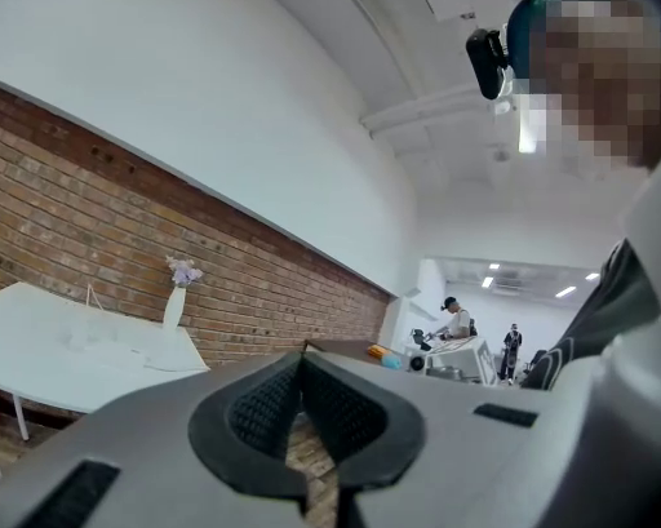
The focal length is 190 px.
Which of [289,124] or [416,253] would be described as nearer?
[289,124]

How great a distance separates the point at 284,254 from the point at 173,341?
83.4 cm

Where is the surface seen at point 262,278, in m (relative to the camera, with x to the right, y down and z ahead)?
(-0.419, 0.092, 1.161)

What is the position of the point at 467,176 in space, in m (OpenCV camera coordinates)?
(2.007, -1.218, 2.419)

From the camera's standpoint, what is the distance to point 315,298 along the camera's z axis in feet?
5.172

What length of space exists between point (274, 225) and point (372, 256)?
47.09 inches

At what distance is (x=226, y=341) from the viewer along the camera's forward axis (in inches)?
39.25

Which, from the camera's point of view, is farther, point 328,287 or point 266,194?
point 328,287

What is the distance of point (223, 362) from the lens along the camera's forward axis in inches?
38.98

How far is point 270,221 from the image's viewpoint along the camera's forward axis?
39.75 inches

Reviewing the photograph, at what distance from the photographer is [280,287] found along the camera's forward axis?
1281 millimetres

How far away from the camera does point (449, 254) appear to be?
2553 millimetres

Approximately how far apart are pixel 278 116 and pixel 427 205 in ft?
9.060

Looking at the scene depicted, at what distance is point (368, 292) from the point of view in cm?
230.7

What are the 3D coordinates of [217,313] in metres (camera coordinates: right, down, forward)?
(-0.611, 0.278, 0.945)

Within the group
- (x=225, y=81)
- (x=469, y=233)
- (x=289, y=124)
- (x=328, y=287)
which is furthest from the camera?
(x=469, y=233)

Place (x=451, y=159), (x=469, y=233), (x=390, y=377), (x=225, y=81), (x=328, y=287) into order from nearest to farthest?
(x=390, y=377) → (x=225, y=81) → (x=328, y=287) → (x=451, y=159) → (x=469, y=233)

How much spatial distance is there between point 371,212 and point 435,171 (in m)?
1.474

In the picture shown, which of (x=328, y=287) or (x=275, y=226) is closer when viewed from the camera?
(x=275, y=226)

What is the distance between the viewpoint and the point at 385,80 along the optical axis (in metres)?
1.462

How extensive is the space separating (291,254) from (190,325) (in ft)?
2.531

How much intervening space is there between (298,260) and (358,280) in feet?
2.935

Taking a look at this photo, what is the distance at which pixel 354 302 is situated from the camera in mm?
2064
